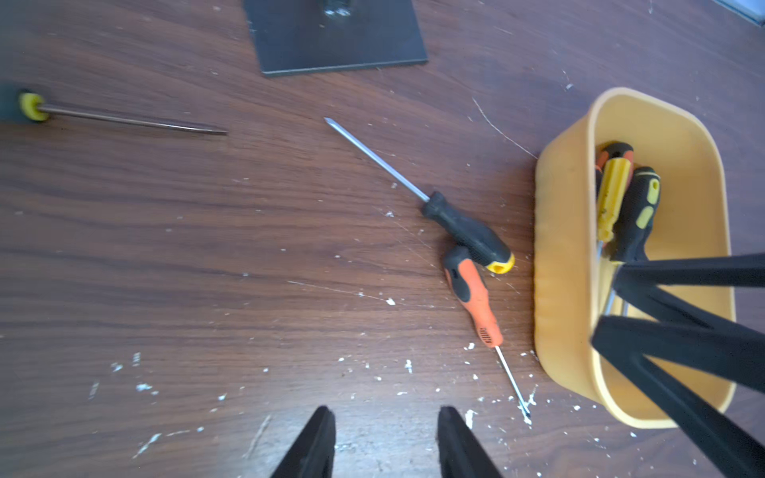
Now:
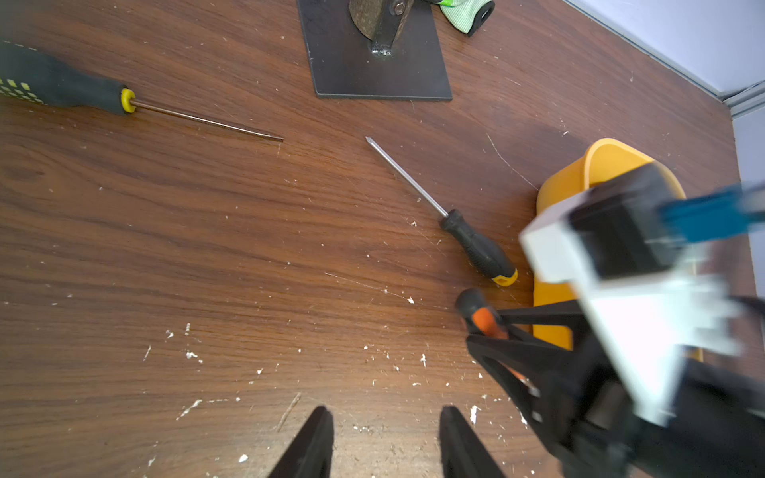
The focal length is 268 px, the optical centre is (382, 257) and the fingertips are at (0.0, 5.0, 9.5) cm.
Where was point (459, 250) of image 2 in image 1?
[445, 238]
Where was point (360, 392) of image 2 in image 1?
[338, 408]
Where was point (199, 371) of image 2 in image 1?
[154, 404]
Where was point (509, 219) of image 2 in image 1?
[502, 196]
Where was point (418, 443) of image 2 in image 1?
[407, 456]
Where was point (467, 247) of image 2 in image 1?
[454, 234]
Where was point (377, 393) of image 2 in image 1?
[358, 407]
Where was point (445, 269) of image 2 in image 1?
[429, 263]
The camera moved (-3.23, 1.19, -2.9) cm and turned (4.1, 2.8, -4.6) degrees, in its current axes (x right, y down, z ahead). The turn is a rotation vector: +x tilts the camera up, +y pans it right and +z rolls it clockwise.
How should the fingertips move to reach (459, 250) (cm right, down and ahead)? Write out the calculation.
Match in image 1: (445, 238)
Lens distortion: small
With the camera's turn undone = (445, 238) rotated by (-4.1, -2.8, 4.6) degrees = (432, 262)
Parallax in x = 432 - 459 = -27 px
Pixels from centre = 432 - 382 = 50 px
Depth = (focal length * move right - pixels from centre * move ahead) / parallax = (268 * (-3.23) - 50 * (-2.9)) / (-27) = (-865.64 - (-145)) / (-27) = -720.64 / (-27) = 26.7 cm
Right of the camera = (x - centre x) * depth / focal length = (459 - 382) * 26.7 / 268 = 7.7 cm
Down from the camera = (y - centre y) * depth / focal length = (250 - 257) * 26.7 / 268 = -0.7 cm
From the fingertips = (right, down, depth) - fingertips = (7.7, -0.7, 26.7) - (0.0, 5.0, 9.5) = (7.7, -5.7, 17.2) cm
Would closing now pinch that exact spot? no
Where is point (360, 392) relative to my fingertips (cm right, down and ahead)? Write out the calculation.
Match in image 1: (338, 408)
Lens distortion: small
With the camera's turn undone = (338, 408) rotated by (-4.1, -2.8, 4.6) degrees = (309, 431)
Parallax in x = 309 - 360 = -51 px
Pixels from centre = 309 - 382 = -73 px
Depth = (focal length * move right - pixels from centre * move ahead) / parallax = (268 * (-3.23) - (-73) * (-2.9)) / (-51) = (-865.64 - 211.7) / (-51) = -1077.34 / (-51) = 21.1 cm
Right of the camera: about -1.8 cm
Down from the camera: about 9.9 cm
From the fingertips = (right, down, depth) - fingertips = (-1.8, 9.9, 21.1) - (0.0, 5.0, 9.5) = (-1.8, 4.9, 11.6) cm
Would closing now pinch that exact spot? no
